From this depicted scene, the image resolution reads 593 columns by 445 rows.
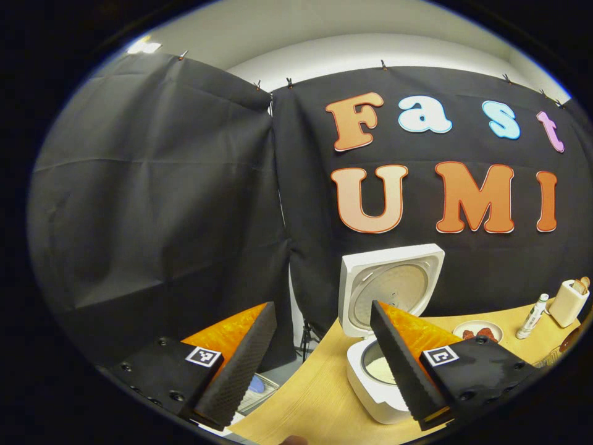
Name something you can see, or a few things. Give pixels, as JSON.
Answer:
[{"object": "white rice cooker", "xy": [379, 377]}]

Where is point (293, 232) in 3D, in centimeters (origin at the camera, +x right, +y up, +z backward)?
(-1.5, -5.8, -99.4)

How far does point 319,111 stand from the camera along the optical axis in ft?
2.818

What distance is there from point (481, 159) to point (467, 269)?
50.0cm

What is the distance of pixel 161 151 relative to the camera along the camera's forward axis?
495 millimetres

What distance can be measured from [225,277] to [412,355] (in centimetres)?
69.5

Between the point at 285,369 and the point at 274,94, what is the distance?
6.366ft

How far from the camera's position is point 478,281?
0.501 meters

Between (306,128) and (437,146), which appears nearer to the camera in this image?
(437,146)

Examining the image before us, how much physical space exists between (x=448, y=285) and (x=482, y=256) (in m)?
0.197

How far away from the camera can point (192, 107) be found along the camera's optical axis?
575 mm

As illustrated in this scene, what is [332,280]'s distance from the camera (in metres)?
0.958

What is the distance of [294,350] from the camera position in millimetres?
1019

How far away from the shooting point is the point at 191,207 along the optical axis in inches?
22.90

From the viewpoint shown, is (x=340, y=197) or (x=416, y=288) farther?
(x=340, y=197)

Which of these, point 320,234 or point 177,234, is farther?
point 320,234

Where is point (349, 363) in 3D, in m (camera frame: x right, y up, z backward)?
(0.102, -0.349, -0.315)

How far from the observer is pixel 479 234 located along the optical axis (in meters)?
0.502
